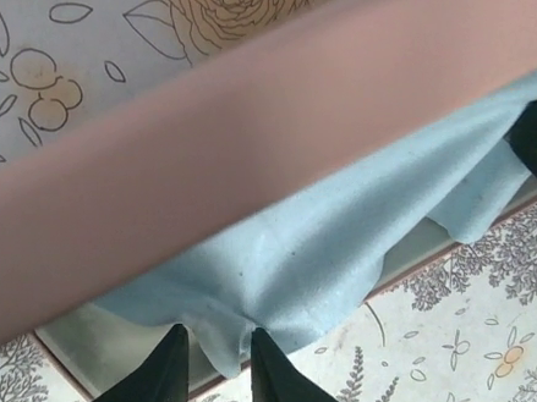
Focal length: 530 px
Q: Tell me which way, left or right, the TCP should go for the small light-blue cloth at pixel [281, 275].
A: Right.
Q: Tell me how much farther the gripper must advance to line up with the small light-blue cloth. (in mm)
A: 11 mm.
